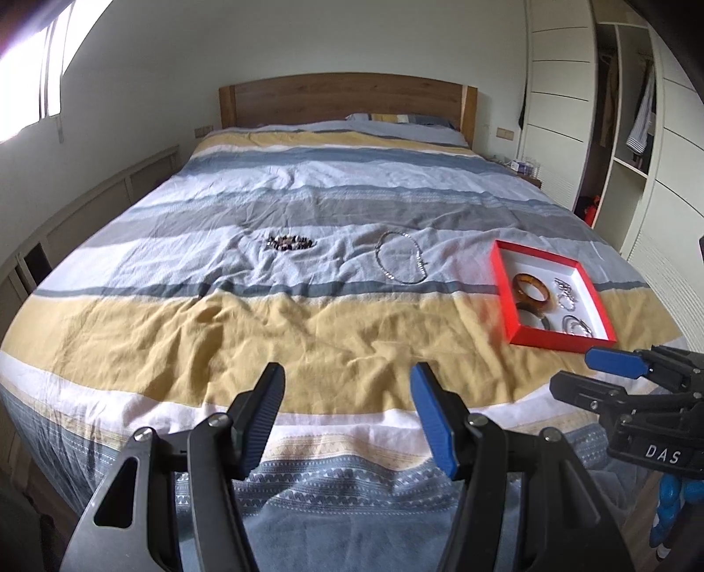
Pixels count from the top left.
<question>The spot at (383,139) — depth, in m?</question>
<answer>The depth is 1.322 m.</answer>
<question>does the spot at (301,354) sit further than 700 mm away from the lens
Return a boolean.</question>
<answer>false</answer>
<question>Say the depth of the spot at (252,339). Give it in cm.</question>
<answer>It's 29.9 cm away.</answer>
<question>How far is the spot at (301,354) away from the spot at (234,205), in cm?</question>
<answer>About 50.5 cm apart.</answer>
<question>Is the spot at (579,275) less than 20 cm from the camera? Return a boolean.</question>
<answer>false</answer>
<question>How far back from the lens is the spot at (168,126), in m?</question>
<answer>Approximately 1.419 m.</answer>
